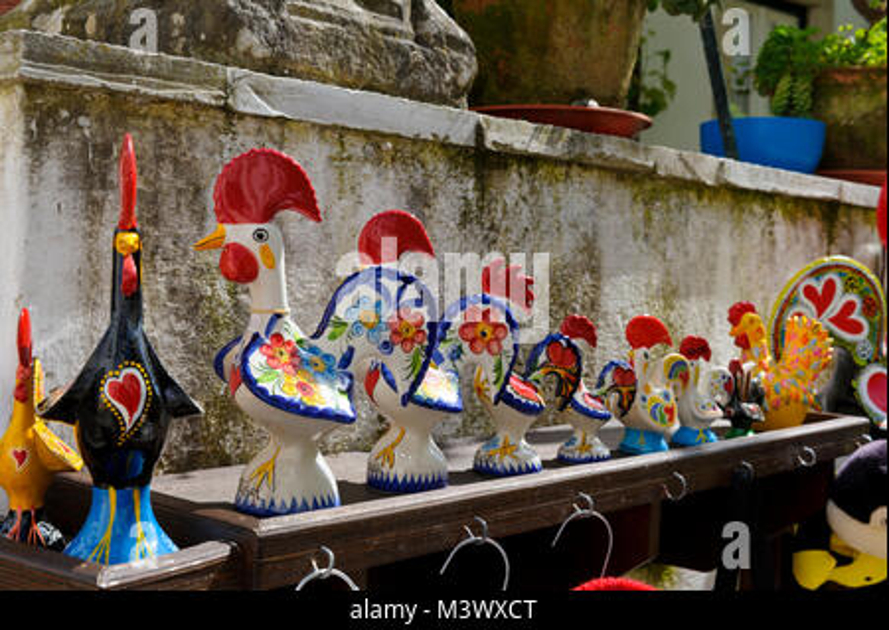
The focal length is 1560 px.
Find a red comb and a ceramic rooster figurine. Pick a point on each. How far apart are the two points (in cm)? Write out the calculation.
Red comb: pixel (263, 188), depth ≈ 122.0 cm
Ceramic rooster figurine: pixel (123, 407), depth ≈ 114.4 cm
Difference across the image ≈ 19.1 cm
Depth difference = 122.0 - 114.4 = 7.6 cm
Straight-line distance = sqrt(difference across the image^2 + depth difference^2) = sqrt(19.1^2 + 7.6^2) = 20.6 cm
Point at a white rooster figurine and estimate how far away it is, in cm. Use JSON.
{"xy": [295, 358], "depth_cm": 123.2}
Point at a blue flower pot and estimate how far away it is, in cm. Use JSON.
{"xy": [771, 141], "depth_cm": 232.2}
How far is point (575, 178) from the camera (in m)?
1.82
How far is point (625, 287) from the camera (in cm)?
189.0
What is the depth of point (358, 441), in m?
1.59
